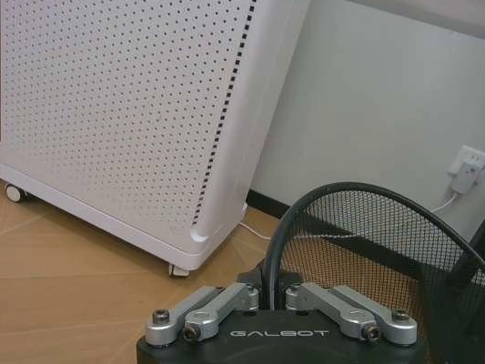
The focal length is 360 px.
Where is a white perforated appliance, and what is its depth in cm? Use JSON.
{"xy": [142, 78], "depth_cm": 66.3}
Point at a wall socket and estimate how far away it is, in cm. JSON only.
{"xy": [469, 155], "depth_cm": 98.1}
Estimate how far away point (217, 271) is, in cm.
89.8
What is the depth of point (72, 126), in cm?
75.3
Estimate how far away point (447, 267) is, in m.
1.092
